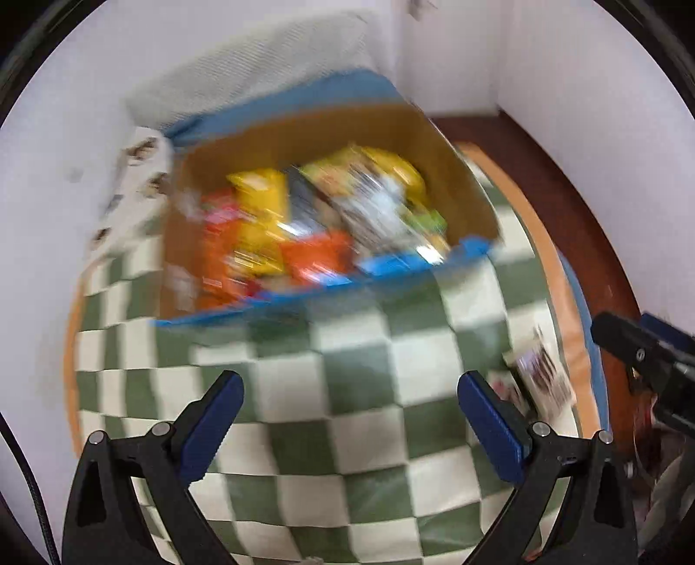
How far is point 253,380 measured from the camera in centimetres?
28.5

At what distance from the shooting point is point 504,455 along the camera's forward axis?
66mm

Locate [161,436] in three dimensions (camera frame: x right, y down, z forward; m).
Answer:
(-0.059, 0.044, 0.061)

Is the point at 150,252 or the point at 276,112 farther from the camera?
the point at 276,112

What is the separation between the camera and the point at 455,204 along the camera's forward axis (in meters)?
0.291

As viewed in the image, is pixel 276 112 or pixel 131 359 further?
pixel 276 112

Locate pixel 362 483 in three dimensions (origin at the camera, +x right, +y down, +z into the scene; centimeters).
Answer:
(1.7, 21.2, 24.8)

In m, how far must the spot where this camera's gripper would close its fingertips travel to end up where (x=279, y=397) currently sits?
0.185

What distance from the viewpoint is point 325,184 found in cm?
33.8

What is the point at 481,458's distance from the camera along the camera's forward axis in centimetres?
23.8

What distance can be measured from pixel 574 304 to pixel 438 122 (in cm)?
198.2

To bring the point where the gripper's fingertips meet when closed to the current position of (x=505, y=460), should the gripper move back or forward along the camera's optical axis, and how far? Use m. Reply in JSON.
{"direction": "back", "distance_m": 0.066}

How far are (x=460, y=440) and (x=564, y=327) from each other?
0.206m

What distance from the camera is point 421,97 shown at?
153.7 centimetres

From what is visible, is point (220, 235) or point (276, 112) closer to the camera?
point (220, 235)

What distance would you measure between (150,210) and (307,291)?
1180 millimetres

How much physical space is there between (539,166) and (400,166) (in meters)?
1.905

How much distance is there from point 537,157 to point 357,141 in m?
1.999

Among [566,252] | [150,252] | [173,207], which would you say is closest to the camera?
[173,207]

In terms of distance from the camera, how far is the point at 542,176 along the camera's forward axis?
4.459 feet

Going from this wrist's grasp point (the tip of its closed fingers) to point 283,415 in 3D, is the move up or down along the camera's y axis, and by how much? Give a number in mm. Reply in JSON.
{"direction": "down", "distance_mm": 99}

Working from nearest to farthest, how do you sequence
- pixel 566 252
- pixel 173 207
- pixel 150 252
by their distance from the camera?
1. pixel 173 207
2. pixel 150 252
3. pixel 566 252

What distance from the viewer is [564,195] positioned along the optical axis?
128.2 centimetres

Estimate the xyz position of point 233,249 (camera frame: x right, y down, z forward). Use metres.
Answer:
(-0.137, -0.058, 0.295)

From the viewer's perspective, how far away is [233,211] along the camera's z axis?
1.069 ft

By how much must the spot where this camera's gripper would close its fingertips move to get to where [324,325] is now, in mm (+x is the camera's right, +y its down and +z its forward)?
(-25, -4, 168)

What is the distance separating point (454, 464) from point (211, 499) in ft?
1.050
